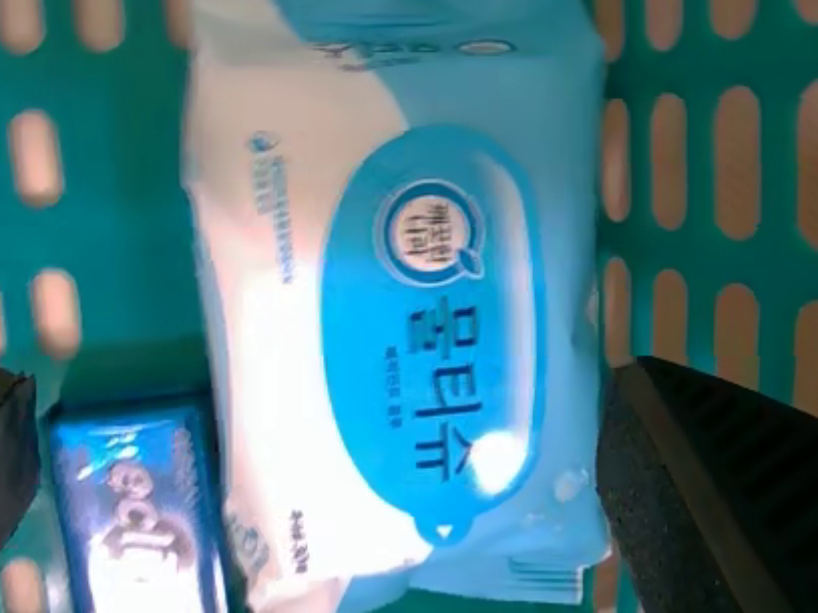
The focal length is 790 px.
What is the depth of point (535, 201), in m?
0.15
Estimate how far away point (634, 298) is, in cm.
16.8
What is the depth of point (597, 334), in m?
0.17
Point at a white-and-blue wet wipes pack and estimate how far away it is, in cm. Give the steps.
Position in the image: (392, 137)
Endpoints: (206, 308), (589, 283)
Size in the image = sqrt((589 - 206)^2 + (308 - 283)^2) = 384 px
Real size ≈ 7.8 cm
Distance = focal length * real size / size in the image = 790 * 7.8 / 384 = 16.0 cm
